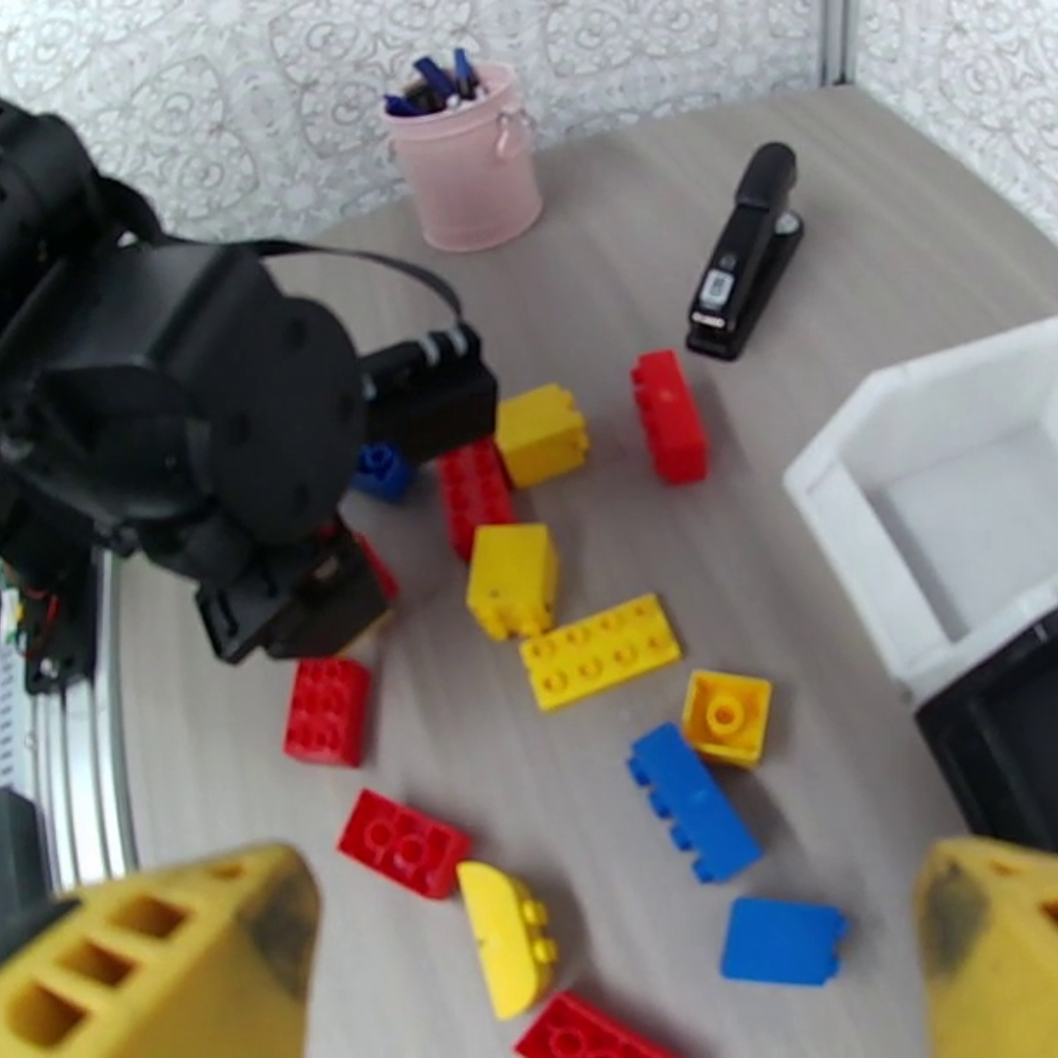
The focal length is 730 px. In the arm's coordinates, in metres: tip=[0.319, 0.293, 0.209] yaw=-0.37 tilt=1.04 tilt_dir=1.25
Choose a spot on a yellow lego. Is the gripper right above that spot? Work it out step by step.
Yellow lego: at (589, 655)
Spot straight below the gripper: (681, 926)
Gap right in the image ≈ -0.036 m
Gap up in the image ≈ 0.118 m
Image right, in the arm's axes = (cos(yaw), sin(yaw)) = (cos(-0.37), sin(-0.37)) = (0.932, -0.362)
Image up, in the arm's axes = (-sin(yaw), cos(yaw)) = (0.362, 0.932)
Move = gap right · image right + gap up · image up = -0.036 · (0.932, -0.362) + 0.118 · (0.362, 0.932) = (0.009, 0.123) m
New position = tip + move = (0.319, 0.293) + (0.009, 0.123) = (0.328, 0.416) m
Length of the move = √(0.009² + 0.123²) = 0.123 m
Lined up (within 0.02 m)? 0.123 ≥ 0.02, so no
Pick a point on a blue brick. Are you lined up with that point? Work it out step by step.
Blue brick: at (782, 942)
Spot straight below the gripper: (681, 926)
Gap right in the image ≈ 0.037 m
Gap up in the image ≈ -0.010 m
Image right, in the arm's axes = (cos(yaw), sin(yaw)) = (cos(-0.37), sin(-0.37)) = (0.932, -0.362)
Image up, in the arm's axes = (-sin(yaw), cos(yaw)) = (0.362, 0.932)
Move = gap right · image right + gap up · image up = 0.037 · (0.932, -0.362) + (-0.010) · (0.362, 0.932) = (0.031, -0.023) m
New position = tip + move = (0.319, 0.293) + (0.031, -0.023) = (0.350, 0.270) m
Length of the move = √(0.031² + (-0.023)²) = 0.039 m
Lined up (within 0.02 m)? 0.039 ≥ 0.02, so no
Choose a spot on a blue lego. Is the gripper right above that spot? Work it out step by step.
Blue lego: at (665, 766)
Spot straight below the gripper: (681, 926)
Gap right in the image ≈ -0.003 m
Gap up in the image ≈ 0.061 m
Image right, in the arm's axes = (cos(yaw), sin(yaw)) = (cos(-0.37), sin(-0.37)) = (0.932, -0.362)
Image up, in the arm's axes = (-sin(yaw), cos(yaw)) = (0.362, 0.932)
Move = gap right · image right + gap up · image up = -0.003 · (0.932, -0.362) + 0.061 · (0.362, 0.932) = (0.019, 0.058) m
New position = tip + move = (0.319, 0.293) + (0.019, 0.058) = (0.338, 0.351) m
Length of the move = √(0.019² + 0.058²) = 0.061 m
Lined up (within 0.02 m)? 0.061 ≥ 0.02, so no
